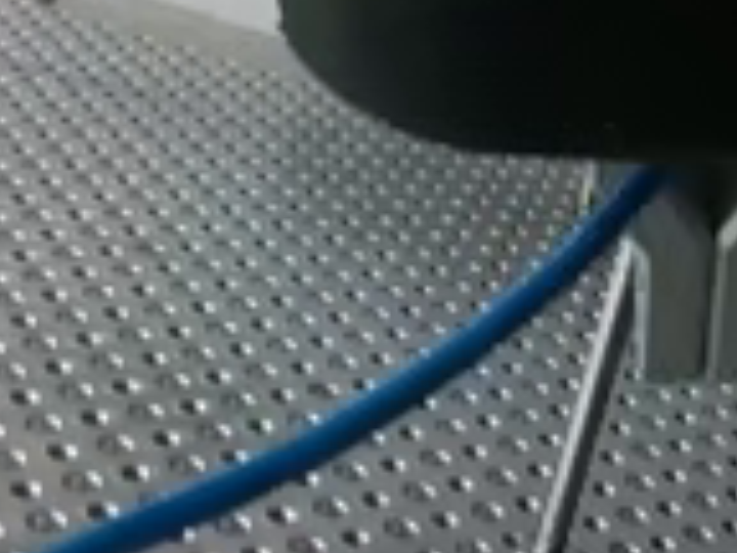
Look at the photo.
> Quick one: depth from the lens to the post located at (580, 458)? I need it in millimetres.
391 mm.
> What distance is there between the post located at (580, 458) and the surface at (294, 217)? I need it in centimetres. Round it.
23 cm.
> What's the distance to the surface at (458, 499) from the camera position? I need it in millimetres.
434 mm.
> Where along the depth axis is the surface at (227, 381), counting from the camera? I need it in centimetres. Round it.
47 cm.
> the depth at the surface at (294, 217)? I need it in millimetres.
592 mm.
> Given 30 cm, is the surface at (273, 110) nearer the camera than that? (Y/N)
N.
